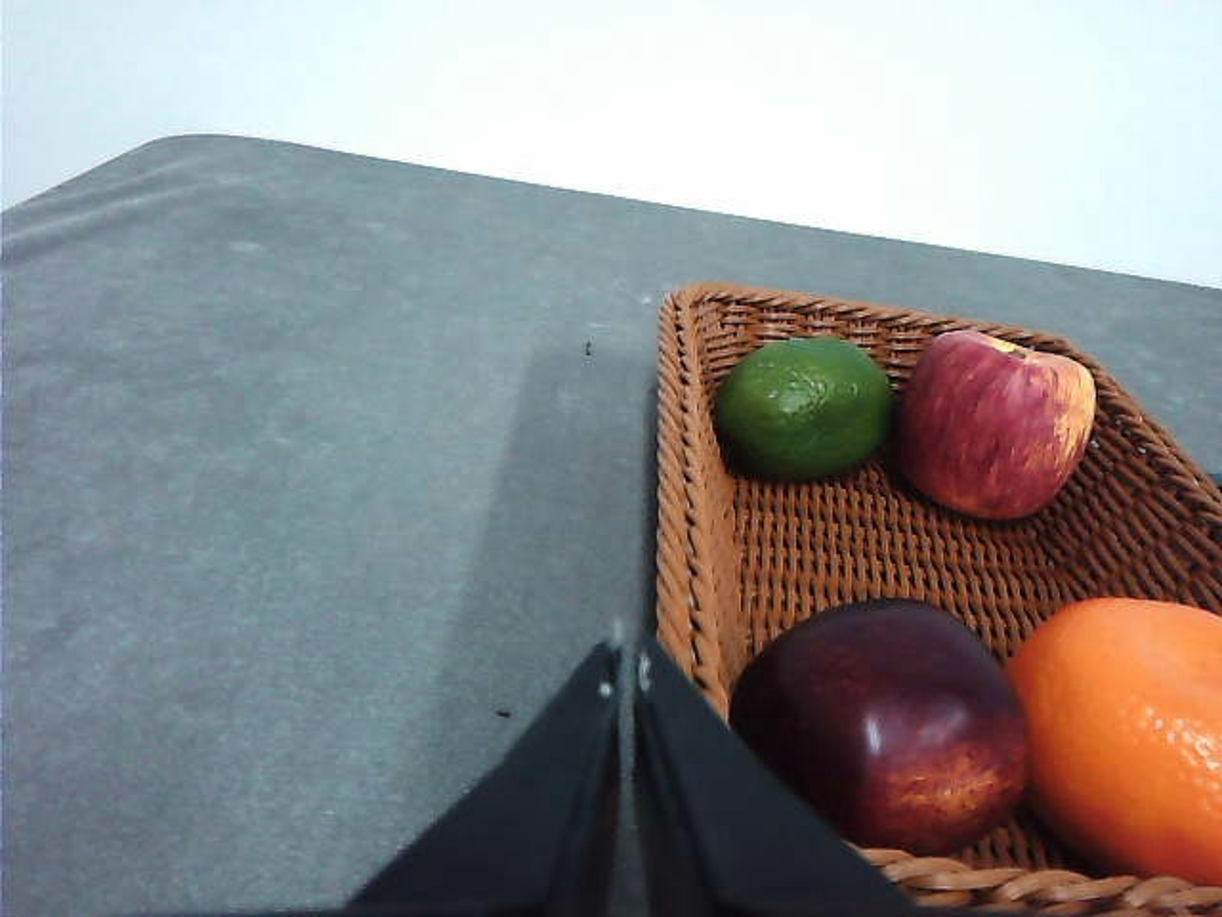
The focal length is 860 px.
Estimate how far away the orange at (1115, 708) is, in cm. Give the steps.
True size ≈ 6.9 cm
Opposite edges: (1115, 598), (1115, 866)
Size in the image = 866 − 598 = 268 px
Distance from the camera = focal length × true size / size in the image = 860 × 6.9 / 268 = 22.1 cm
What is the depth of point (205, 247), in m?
0.51
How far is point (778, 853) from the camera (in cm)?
7.5
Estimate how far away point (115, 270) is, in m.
0.47
